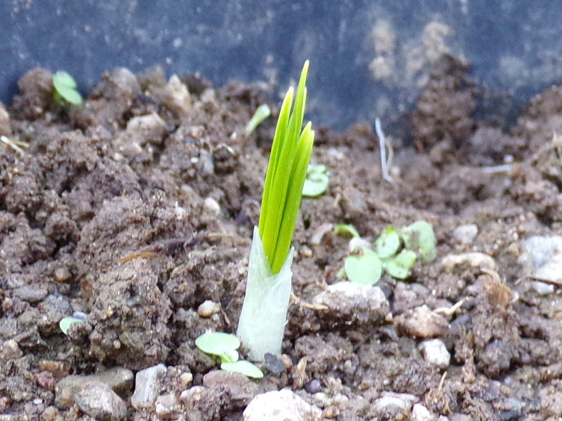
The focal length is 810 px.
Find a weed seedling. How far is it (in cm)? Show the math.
Pixel: (387, 252)
Edges: (343, 264), (434, 239)
Size in the image = sqrt((434 - 343)**2 + (264 - 239)**2) = 94 px
True size ~ 1.6 cm
Depth = focal length * true size / size in the image = 810 * 1.6 / 94 = 13.8 cm
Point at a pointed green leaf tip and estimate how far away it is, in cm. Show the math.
Pixel: (286, 176)
Edges: (272, 272), (304, 61)
Size in the image = sqrt((304 - 272)**2 + (272 - 61)**2) = 213 px
True size ~ 2.8 cm
Depth = focal length * true size / size in the image = 810 * 2.8 / 213 = 10.6 cm
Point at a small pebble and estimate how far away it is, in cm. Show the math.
Pixel: (354, 302)
Edges: (314, 297), (389, 308)
Size in the image = sqrt((389 - 314)**2 + (308 - 297)**2) = 76 px
True size ~ 1.1 cm
Depth = focal length * true size / size in the image = 810 * 1.1 / 76 = 11.7 cm
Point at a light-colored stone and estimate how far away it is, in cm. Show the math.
Pixel: (81, 381)
Edges: (55, 394), (132, 374)
Size in the image = sqrt((132 - 55)**2 + (394 - 374)**2) = 80 px
True size ~ 1.1 cm
Depth = focal length * true size / size in the image = 810 * 1.1 / 80 = 11.1 cm
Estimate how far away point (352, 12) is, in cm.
16.6
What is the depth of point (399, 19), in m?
0.17
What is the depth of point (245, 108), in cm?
17.0
